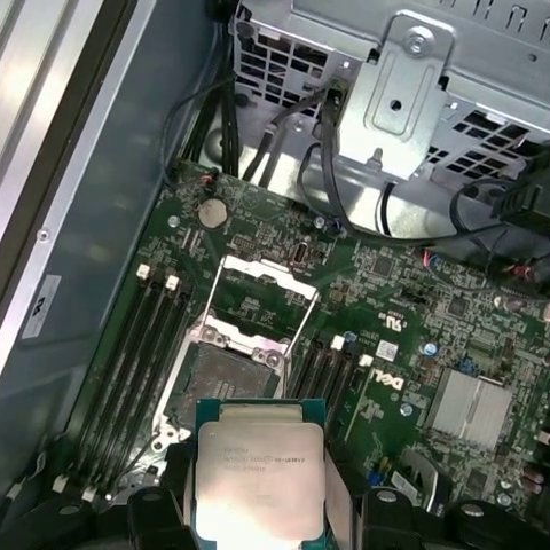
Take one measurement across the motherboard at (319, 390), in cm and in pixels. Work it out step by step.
Real size: about 31.0 cm
Endpoints: (112, 313), (542, 474)
Size in the image = sqrt((542 - 112)^2 + (474 - 313)^2) = 459 px
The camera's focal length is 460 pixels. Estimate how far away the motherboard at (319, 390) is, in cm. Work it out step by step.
Distance from the camera = focal length * real size / size in the image = 460 * 31.0 / 459 = 31.1 cm
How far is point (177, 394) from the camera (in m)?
0.307
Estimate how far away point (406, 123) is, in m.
0.237
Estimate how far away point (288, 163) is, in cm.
33.4
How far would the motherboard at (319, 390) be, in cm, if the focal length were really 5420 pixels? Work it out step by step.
Distance from the camera = focal length * real size / size in the image = 5420 * 31.0 / 459 = 366.1 cm
